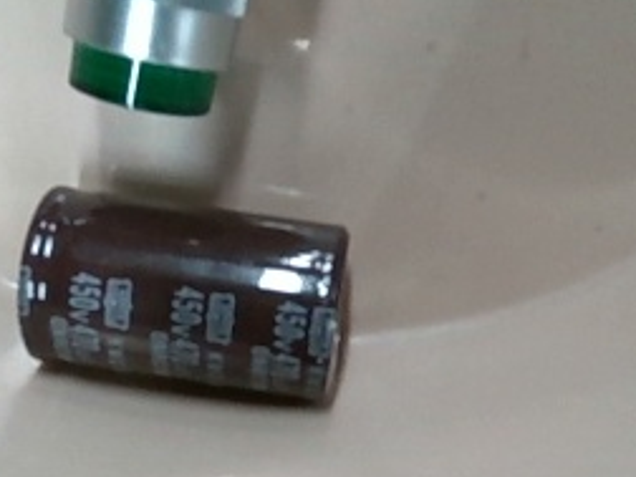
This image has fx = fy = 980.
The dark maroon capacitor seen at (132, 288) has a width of 2.8 centimetres.
